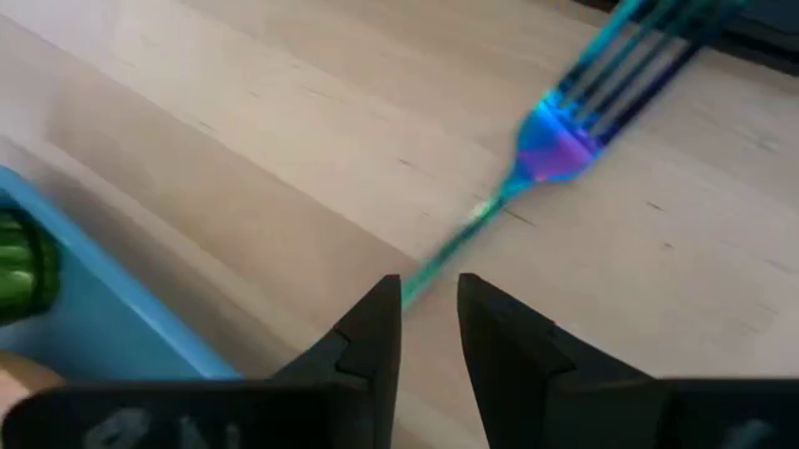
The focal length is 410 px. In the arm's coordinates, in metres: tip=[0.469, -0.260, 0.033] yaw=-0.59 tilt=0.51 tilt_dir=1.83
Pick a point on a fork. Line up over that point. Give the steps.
Fork: pixel (568, 119)
Going straight down, the gripper lands at: (472, 270)
Gap right in the picture ~ 0.032 m
Gap up in the picture ~ 0.053 m
Picture right, in the arm's axes = (cos(yaw), sin(yaw)) = (cos(-0.59), sin(-0.59)) = (0.831, -0.556)
Picture up, in the arm's axes = (-sin(yaw), cos(yaw)) = (0.556, 0.831)
Move = gap right * picture right + gap up * picture up = 0.032 * (0.831, -0.556) + 0.053 * (0.556, 0.831) = (0.056, 0.026) m
Goal = tip + move = (0.469, -0.260) + (0.056, 0.026) = (0.525, -0.234) m
Length of the move = sqrt(0.056**2 + 0.026**2) = 0.062 m
Lined up before moving (within 0.02 m)? 0.062 >= 0.02, so no
